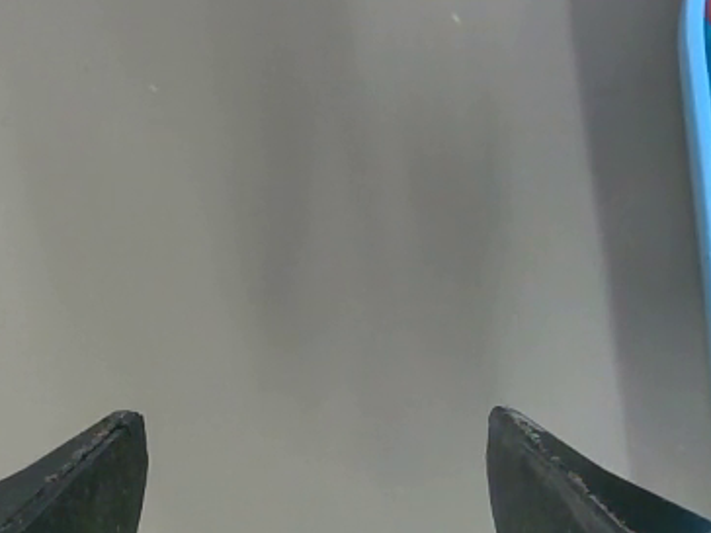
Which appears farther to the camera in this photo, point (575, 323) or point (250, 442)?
point (250, 442)

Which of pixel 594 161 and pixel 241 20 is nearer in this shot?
pixel 594 161

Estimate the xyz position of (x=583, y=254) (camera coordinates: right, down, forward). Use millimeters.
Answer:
(53, -2, 182)

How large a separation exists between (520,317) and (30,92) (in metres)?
0.154

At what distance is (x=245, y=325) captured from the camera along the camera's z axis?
8.45 inches

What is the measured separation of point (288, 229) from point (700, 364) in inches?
4.16

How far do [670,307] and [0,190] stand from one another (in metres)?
0.194

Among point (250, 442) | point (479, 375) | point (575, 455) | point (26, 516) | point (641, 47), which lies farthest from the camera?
point (250, 442)

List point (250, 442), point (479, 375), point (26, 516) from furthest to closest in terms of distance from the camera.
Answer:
point (250, 442) > point (479, 375) > point (26, 516)

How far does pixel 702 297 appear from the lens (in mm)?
175

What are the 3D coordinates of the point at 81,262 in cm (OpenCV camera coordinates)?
(-8.4, -0.1, 22.9)

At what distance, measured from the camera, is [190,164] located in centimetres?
21.0

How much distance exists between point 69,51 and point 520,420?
162 millimetres

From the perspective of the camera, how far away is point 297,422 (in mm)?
215

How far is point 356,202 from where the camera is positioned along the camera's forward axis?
0.197 metres

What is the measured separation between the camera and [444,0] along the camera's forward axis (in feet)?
0.594

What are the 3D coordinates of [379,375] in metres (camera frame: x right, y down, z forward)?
(0.006, 0.030, 0.205)

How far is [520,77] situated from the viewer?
0.587 ft

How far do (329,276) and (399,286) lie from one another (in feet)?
0.063

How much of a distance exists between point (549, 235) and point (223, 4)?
0.100m

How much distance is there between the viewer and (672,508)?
9.6 cm

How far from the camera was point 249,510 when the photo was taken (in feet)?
0.747

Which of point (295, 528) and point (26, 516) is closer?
point (26, 516)
